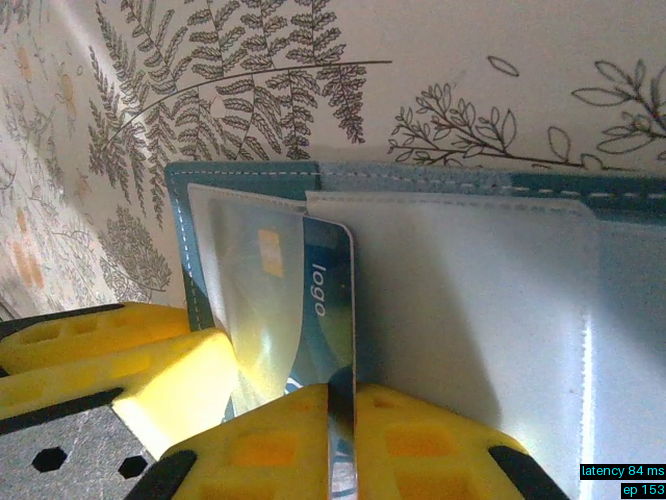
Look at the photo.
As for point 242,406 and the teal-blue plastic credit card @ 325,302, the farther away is point 242,406.
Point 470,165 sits 70 mm from the camera.
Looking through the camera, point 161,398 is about 100 mm away.
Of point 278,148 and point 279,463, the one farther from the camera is point 278,148.
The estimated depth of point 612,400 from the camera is 62 mm.
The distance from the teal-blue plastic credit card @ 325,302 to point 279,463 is 33 mm.
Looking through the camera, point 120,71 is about 145 mm away.
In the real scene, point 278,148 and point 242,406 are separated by 86 mm, point to point.
